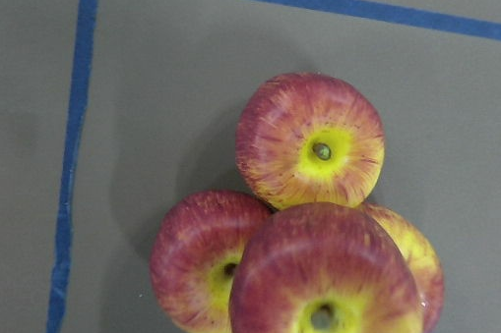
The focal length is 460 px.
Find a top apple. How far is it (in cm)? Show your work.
Location: (308, 133)
Endpoints: (236, 140), (383, 140)
Span in the image = 383 − 236 = 147 px
Actual span ≈ 7.2 cm
Distance = focal length × actual span / span in the image = 460 × 7.2 / 147 = 22.5 cm
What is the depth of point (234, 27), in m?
0.265
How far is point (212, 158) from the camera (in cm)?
26.9
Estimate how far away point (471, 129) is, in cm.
29.0
